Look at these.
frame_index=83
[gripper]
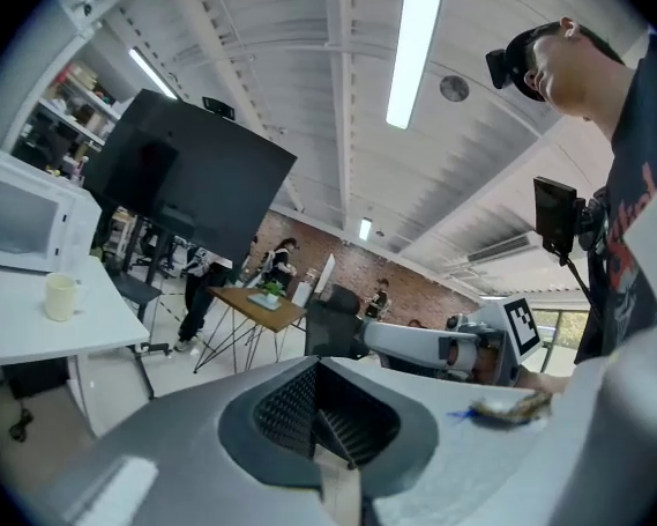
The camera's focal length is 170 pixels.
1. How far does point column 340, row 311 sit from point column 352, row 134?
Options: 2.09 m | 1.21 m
2.09 m
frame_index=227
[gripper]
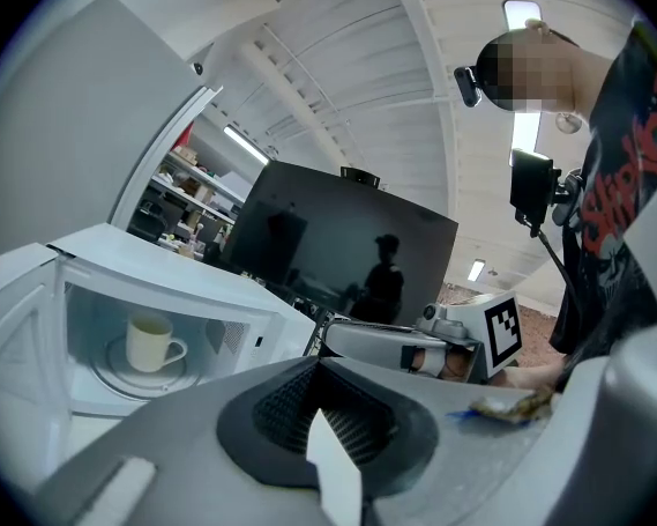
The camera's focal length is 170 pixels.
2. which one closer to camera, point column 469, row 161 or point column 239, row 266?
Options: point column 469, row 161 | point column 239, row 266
point column 239, row 266
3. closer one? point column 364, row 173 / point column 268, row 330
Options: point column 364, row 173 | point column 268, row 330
point column 268, row 330
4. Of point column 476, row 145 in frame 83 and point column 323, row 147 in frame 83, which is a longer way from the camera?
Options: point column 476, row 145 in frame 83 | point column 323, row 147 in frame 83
point column 323, row 147 in frame 83
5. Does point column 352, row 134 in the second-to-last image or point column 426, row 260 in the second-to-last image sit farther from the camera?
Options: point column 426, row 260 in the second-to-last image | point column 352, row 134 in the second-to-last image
point column 426, row 260 in the second-to-last image
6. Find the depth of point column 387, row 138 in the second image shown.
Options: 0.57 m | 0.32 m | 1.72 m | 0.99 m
1.72 m
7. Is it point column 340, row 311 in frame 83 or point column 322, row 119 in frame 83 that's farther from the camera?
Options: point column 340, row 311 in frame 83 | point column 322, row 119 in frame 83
point column 322, row 119 in frame 83
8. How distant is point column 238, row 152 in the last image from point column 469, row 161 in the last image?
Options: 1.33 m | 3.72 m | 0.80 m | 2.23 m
3.72 m
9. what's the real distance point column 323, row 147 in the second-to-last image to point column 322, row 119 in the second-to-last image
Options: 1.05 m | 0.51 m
0.51 m
